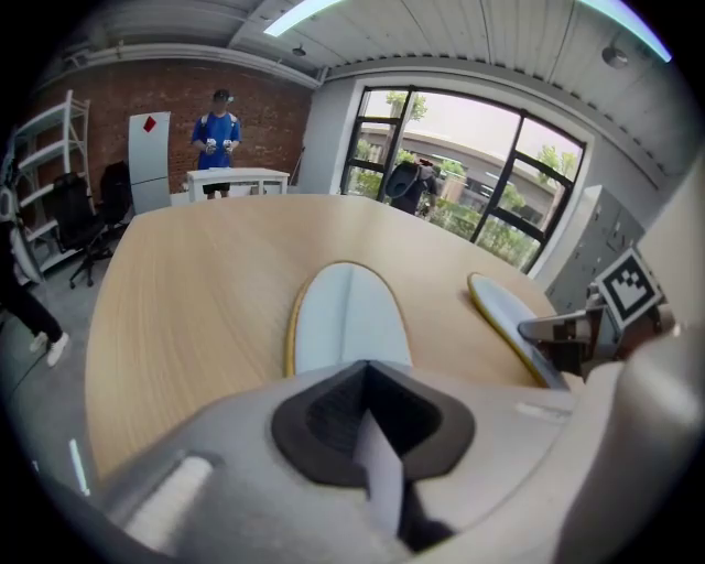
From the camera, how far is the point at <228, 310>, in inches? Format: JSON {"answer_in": 5}
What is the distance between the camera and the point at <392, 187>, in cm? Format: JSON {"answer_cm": 166}
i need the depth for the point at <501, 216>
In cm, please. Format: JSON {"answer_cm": 167}
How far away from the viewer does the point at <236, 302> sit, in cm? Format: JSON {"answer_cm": 13}
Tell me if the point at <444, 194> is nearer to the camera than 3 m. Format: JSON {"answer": true}
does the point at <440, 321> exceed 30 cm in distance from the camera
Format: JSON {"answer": false}
